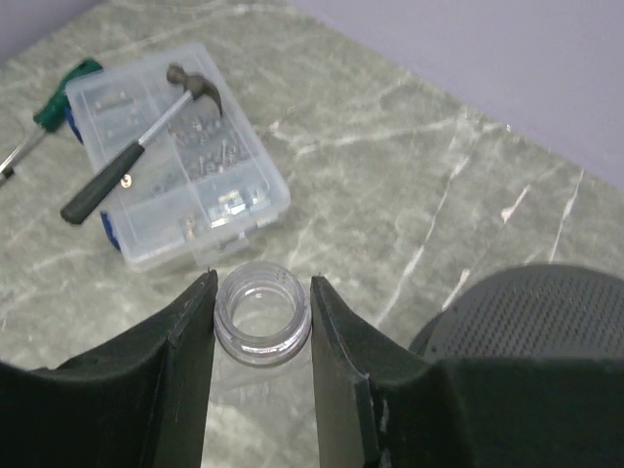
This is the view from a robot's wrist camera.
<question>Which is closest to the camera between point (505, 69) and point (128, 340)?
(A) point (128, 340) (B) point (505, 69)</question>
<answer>A</answer>
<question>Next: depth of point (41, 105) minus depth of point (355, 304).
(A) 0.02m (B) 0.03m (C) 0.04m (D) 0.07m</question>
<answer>D</answer>
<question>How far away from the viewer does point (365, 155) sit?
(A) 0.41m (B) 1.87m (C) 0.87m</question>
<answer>A</answer>
